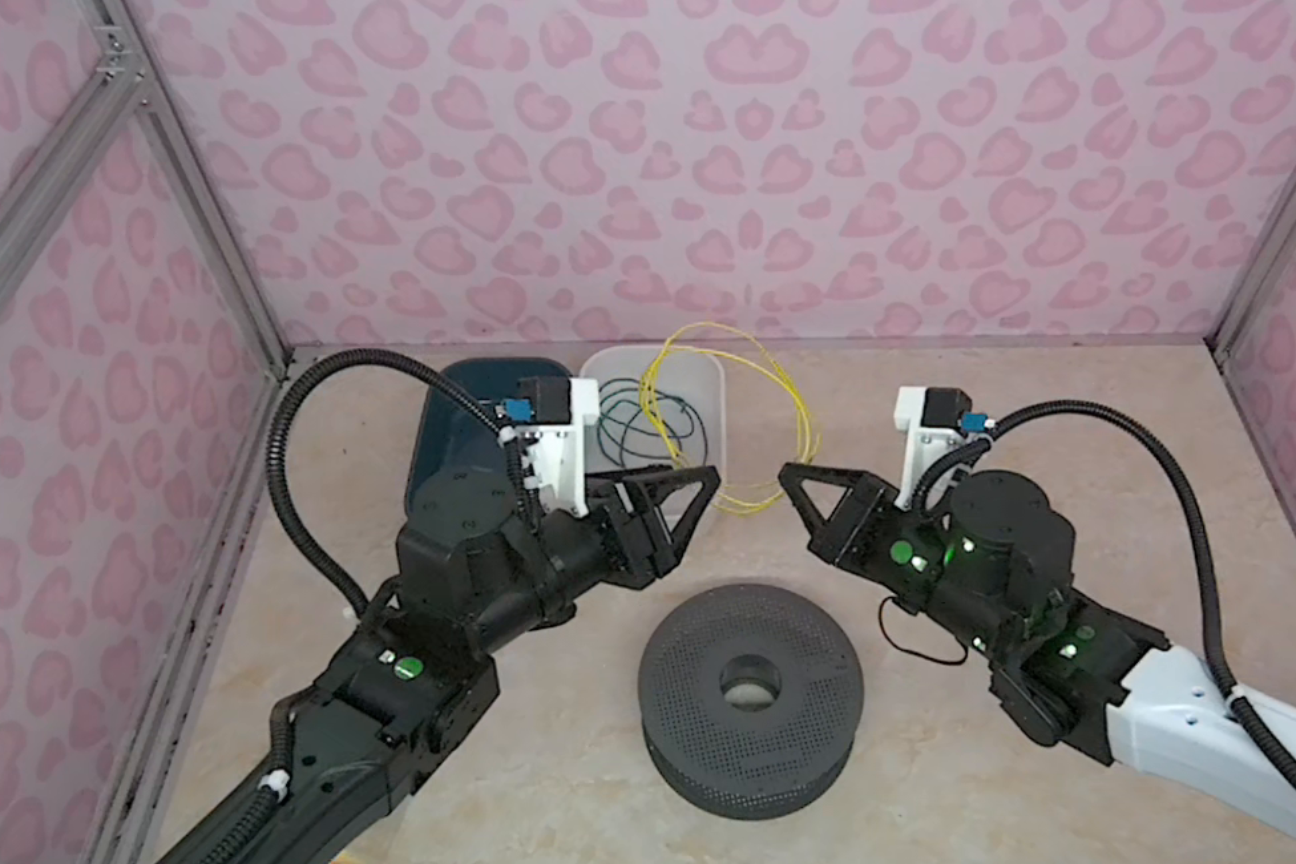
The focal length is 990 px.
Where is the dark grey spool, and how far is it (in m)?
(782, 758), 0.833 m
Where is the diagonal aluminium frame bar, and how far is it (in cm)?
(61, 142), 84.7 cm
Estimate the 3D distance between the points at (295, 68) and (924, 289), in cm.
73.2
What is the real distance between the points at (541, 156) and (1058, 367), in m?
0.665
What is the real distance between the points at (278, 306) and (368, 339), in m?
0.111
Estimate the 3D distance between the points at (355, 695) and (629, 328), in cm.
76.7
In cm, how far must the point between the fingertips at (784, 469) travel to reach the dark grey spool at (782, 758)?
25.6
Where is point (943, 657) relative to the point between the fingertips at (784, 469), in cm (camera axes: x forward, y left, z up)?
-7.0, -10.3, -12.7
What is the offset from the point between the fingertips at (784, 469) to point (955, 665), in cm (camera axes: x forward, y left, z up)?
-7.2, -11.1, -13.2
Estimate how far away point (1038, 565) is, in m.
0.557
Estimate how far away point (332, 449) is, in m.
1.145
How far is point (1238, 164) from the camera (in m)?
1.080
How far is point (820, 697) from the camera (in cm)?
86.6
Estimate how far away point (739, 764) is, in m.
0.831
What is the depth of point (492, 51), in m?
0.974
